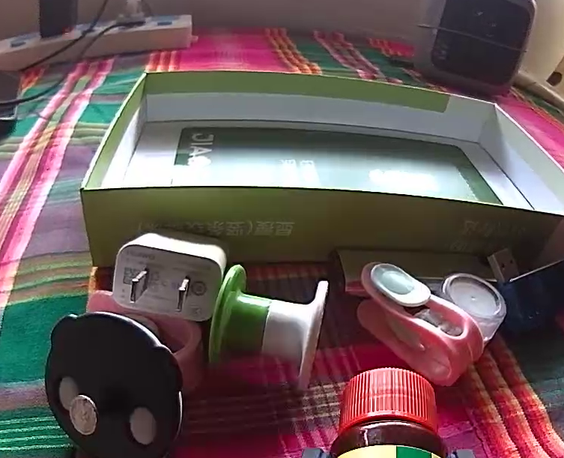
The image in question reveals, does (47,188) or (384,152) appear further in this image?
(384,152)

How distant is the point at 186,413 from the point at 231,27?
0.557m

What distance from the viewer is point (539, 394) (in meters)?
0.143

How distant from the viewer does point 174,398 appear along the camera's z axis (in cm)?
10.9

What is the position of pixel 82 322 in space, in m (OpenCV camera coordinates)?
(-0.056, 0.022, 0.117)

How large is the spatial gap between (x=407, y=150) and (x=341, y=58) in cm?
24.5

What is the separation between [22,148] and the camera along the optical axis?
0.876 feet

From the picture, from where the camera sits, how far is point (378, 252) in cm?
18.5

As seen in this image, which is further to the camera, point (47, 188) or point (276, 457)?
point (47, 188)

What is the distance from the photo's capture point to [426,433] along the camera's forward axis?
0.316 ft

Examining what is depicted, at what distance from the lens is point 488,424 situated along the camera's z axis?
13.2 centimetres

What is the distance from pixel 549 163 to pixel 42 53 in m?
0.475

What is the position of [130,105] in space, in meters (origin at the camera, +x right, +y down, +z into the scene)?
(-0.084, -0.070, 0.240)

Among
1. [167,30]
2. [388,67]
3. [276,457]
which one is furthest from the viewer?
[388,67]

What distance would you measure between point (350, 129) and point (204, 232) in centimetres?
16.3

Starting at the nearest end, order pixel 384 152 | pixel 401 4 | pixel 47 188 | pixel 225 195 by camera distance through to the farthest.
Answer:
1. pixel 225 195
2. pixel 47 188
3. pixel 384 152
4. pixel 401 4

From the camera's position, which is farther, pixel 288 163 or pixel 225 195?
pixel 288 163

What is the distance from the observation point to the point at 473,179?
0.274 metres

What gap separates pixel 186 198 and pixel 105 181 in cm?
5.2

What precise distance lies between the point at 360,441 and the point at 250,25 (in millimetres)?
598

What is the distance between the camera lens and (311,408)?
0.441ft

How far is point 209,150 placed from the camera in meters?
0.262

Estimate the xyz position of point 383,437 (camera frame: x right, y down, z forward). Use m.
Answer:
(0.022, 0.047, 0.095)
